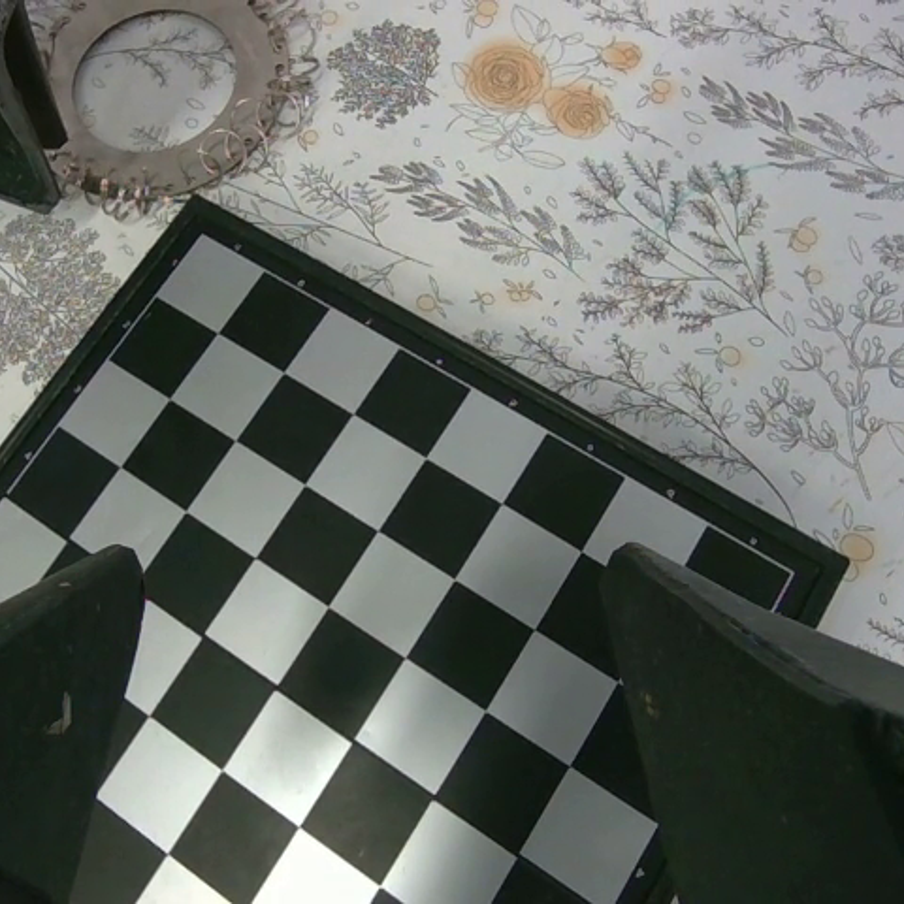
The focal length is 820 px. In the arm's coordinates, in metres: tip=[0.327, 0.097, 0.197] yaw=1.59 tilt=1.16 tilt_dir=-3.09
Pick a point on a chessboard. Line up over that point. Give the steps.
Chessboard: pixel (371, 507)
Where the gripper would land: (418, 634)
Error right in the picture: about -0.018 m
Error up in the picture: about 0.050 m
Picture right, in the arm's axes = (cos(yaw), sin(yaw)) = (cos(1.59), sin(1.59)) = (-0.019, 1.000)
Picture up, in the arm's axes = (-sin(yaw), cos(yaw)) = (-1.000, -0.019)
Move = error right * picture right + error up * picture up = -0.018 * (-0.019, 1.000) + 0.050 * (-1.000, -0.019) = (-0.050, -0.019) m
New position = tip + move = (0.327, 0.097) + (-0.050, -0.019) = (0.277, 0.078) m
Distance to move = sqrt((-0.050)^2 + (-0.019)^2) = 0.053 m
Lined up before moving (within 0.02 m)? 0.053 >= 0.02, so no
